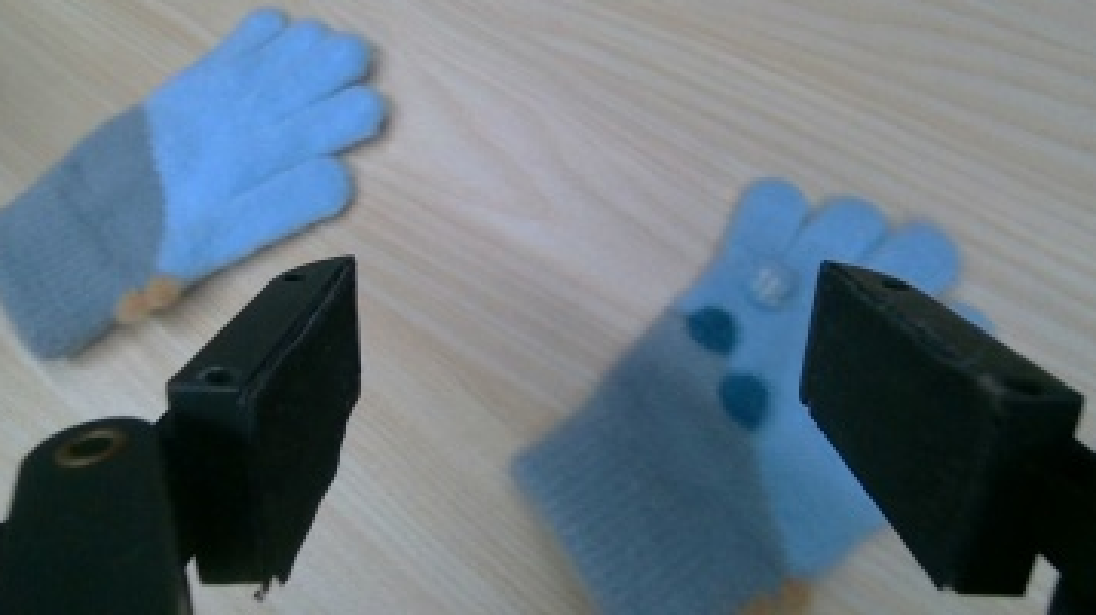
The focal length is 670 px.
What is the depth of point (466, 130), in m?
0.218
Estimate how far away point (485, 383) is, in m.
0.187
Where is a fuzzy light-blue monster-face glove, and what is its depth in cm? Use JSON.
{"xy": [203, 175], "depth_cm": 21.2}
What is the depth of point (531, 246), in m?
0.201
